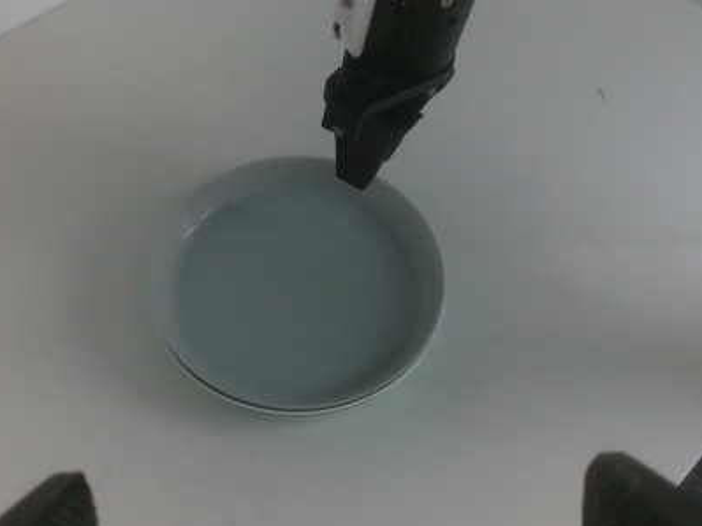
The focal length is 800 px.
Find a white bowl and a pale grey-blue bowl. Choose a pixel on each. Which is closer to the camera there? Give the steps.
White bowl: pixel (284, 405), depth ≈ 47.0 cm
Pale grey-blue bowl: pixel (292, 280), depth ≈ 53.6 cm
Compare the depths: 47.0 < 53.6
Closer: white bowl
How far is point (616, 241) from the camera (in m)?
0.56
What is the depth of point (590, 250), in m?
0.56
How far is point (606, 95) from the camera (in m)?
0.65
